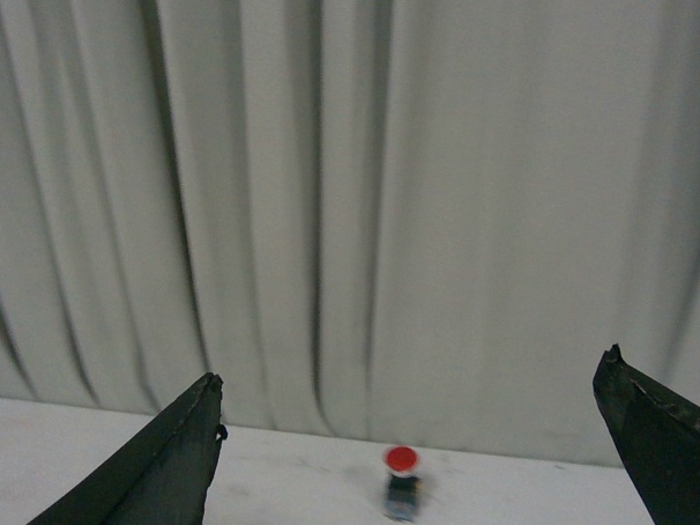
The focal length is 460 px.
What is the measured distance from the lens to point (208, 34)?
504 millimetres

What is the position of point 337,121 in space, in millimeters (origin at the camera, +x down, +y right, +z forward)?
(-149, -13, 490)

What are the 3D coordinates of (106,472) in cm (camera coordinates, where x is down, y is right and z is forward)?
(3.4, -3.9, 7.3)

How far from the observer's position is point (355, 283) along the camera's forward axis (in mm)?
558

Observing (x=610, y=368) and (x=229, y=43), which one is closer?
(x=610, y=368)

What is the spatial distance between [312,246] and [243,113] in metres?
0.172

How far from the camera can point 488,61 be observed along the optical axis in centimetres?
44.8

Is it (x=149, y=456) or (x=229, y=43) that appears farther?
(x=229, y=43)

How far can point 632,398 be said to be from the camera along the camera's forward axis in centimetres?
8.2

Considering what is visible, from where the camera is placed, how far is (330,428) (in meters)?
0.656

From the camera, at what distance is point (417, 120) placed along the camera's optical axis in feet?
1.567

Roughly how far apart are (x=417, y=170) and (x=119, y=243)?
1.347ft

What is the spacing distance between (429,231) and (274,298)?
0.693 ft

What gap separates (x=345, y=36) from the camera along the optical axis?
1.508ft

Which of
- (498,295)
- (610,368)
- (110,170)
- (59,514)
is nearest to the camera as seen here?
(59,514)

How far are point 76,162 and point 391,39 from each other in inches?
17.03

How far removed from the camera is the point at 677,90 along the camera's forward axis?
42.7 cm

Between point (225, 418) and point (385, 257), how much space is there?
0.370m

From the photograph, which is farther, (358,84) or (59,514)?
(358,84)

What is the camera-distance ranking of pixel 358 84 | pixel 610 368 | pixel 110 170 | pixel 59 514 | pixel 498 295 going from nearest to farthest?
pixel 59 514 < pixel 610 368 < pixel 358 84 < pixel 498 295 < pixel 110 170

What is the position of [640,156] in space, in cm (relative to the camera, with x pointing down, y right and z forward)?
(-10.4, 28.6, 44.9)

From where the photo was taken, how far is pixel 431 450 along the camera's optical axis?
630 mm
